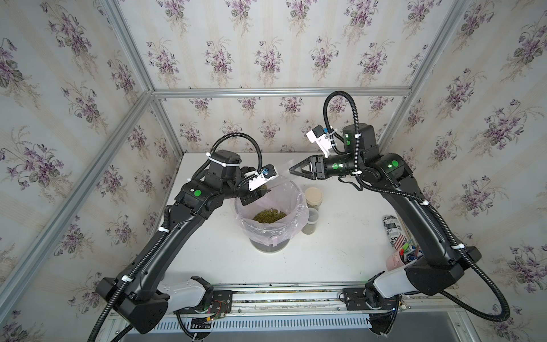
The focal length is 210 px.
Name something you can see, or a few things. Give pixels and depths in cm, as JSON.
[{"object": "mesh bin with plastic bag", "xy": [270, 223], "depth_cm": 65.9}, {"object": "mung beans in bin", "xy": [268, 216], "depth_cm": 93.3}, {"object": "jar with beige lid", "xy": [314, 199], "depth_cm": 85.6}, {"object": "aluminium base rail", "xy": [293, 308], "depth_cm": 73.8}, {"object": "open clear jar", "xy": [309, 228], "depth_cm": 91.2}]
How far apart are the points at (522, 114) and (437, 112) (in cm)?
29.5
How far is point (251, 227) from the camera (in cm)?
64.9
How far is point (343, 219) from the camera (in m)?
0.97
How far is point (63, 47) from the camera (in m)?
0.57
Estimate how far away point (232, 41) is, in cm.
83.6
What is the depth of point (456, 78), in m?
0.77
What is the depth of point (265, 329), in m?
0.70
